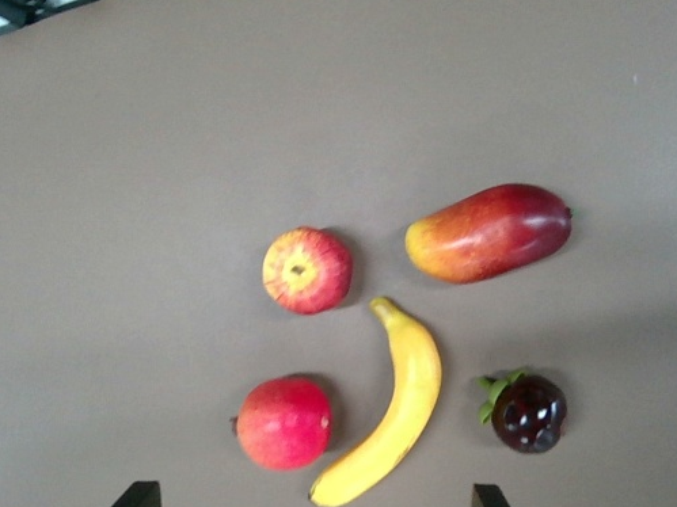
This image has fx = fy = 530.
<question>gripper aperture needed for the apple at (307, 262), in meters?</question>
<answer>~0.068 meters</answer>
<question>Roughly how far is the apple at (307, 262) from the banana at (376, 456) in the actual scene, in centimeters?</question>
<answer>~17.0 centimeters</answer>
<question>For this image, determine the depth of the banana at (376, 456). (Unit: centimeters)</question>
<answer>~43.5 centimeters</answer>
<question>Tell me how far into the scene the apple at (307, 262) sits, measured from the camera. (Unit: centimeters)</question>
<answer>~40.1 centimeters</answer>
